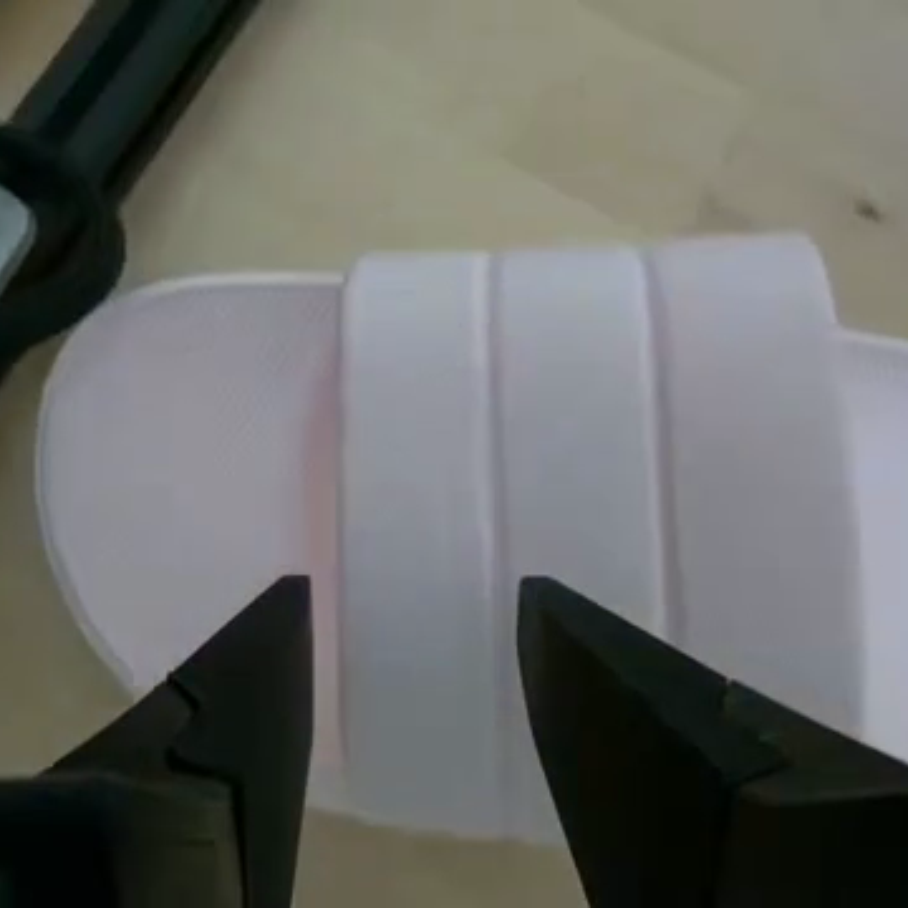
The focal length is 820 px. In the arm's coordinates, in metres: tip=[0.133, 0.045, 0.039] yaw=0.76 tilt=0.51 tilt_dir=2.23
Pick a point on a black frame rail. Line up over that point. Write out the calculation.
Black frame rail: at (8, 278)
Spot straight below the gripper: (379, 600)
Offset right in the image ~ -0.069 m
Offset up in the image ~ 0.059 m
Image right, in the arm's axes = (cos(yaw), sin(yaw)) = (cos(0.76), sin(0.76)) = (0.725, 0.689)
Image up, in the arm's axes = (-sin(yaw), cos(yaw)) = (-0.689, 0.725)
Move = offset right * image right + offset up * image up = -0.069 * (0.725, 0.689) + 0.059 * (-0.689, 0.725) = (-0.091, -0.005) m
New position = tip + move = (0.133, 0.045) + (-0.091, -0.005) = (0.042, 0.040) m
Length of the move = sqrt((-0.091)**2 + (-0.005)**2) = 0.091 m
Lined up already (within 0.02 m)? 0.091 >= 0.02, so no
